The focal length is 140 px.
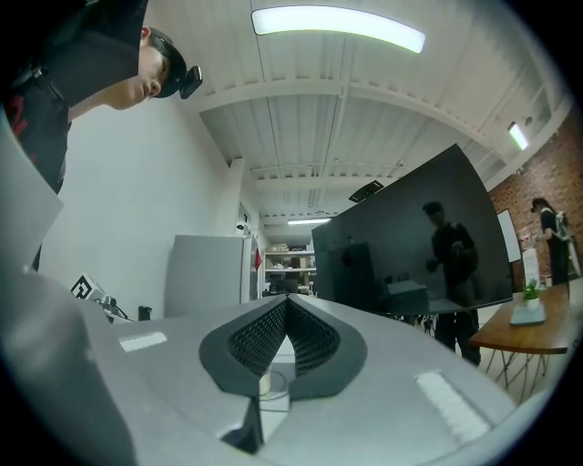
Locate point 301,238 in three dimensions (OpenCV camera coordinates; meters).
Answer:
(0.300, 0.288, 3.896)

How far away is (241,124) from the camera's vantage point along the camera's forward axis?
138.8 centimetres

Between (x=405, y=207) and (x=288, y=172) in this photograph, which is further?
(x=288, y=172)

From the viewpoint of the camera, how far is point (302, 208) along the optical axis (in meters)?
3.45

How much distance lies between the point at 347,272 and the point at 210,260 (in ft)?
2.95

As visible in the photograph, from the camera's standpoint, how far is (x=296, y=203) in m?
3.19

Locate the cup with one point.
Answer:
[266,382]

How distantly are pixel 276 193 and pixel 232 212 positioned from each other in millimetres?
1426

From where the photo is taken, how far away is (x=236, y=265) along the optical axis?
782 millimetres

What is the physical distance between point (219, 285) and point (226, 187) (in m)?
1.36

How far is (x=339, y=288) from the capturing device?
925mm

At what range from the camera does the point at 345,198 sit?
297.7 cm

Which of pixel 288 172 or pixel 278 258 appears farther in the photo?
pixel 278 258

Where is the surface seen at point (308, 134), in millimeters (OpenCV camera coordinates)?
(232, -1231, 1576)

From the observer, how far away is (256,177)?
2.35 m

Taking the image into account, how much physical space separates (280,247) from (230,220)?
2.02 meters

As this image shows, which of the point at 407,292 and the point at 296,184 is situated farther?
the point at 296,184

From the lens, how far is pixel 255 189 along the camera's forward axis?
2340 millimetres
